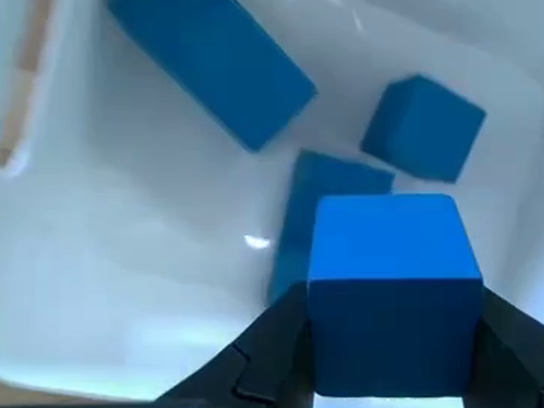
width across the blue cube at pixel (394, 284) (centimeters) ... 3.0
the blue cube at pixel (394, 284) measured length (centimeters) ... 4.2
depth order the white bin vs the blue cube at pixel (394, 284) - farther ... white bin
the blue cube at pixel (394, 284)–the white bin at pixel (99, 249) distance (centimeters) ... 14.0
